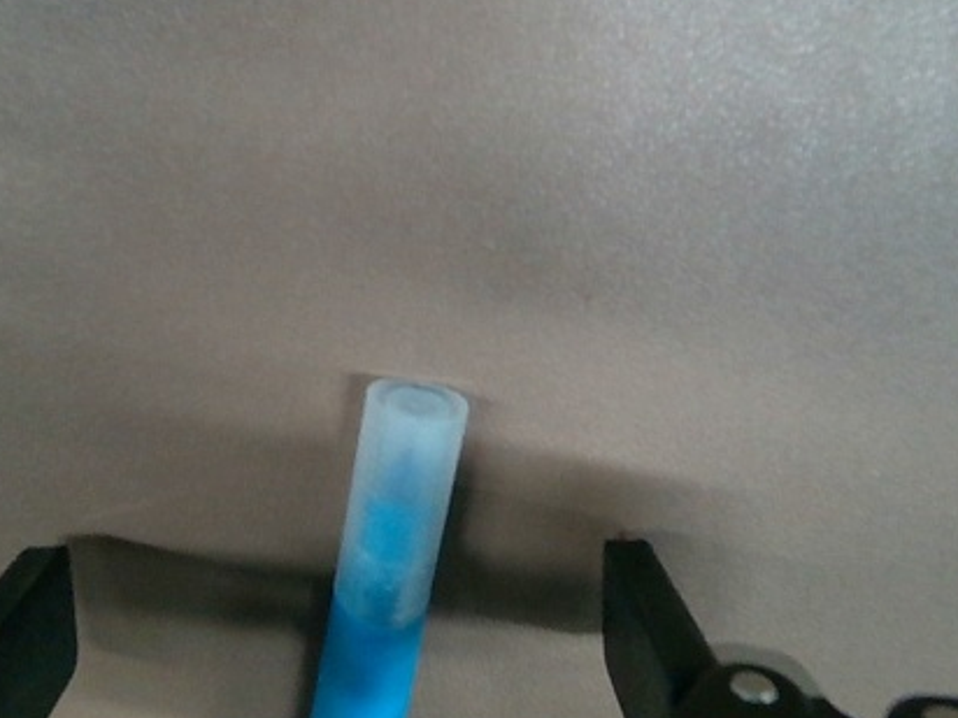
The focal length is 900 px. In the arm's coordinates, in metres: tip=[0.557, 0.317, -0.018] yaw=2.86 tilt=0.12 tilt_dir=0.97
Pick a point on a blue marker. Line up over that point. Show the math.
Blue marker: pixel (410, 435)
Spot straight below the gripper: (339, 558)
Offset right in the picture: about 0.013 m
Offset up in the picture: about 0.034 m
Picture right, in the arm's axes = (cos(yaw), sin(yaw)) = (cos(2.86), sin(2.86)) = (-0.961, 0.278)
Picture up, in the arm's axes = (-sin(yaw), cos(yaw)) = (-0.278, -0.961)
Move = offset right * picture right + offset up * picture up = 0.013 * (-0.961, 0.278) + 0.034 * (-0.278, -0.961) = (-0.022, -0.029) m
Target = tip + move = (0.557, 0.317) + (-0.022, -0.029) = (0.535, 0.288) m
Distance to move = sqrt((-0.022)^2 + (-0.029)^2) = 0.036 m
Already lined up (within 0.02 m)? 0.036 >= 0.02, so no
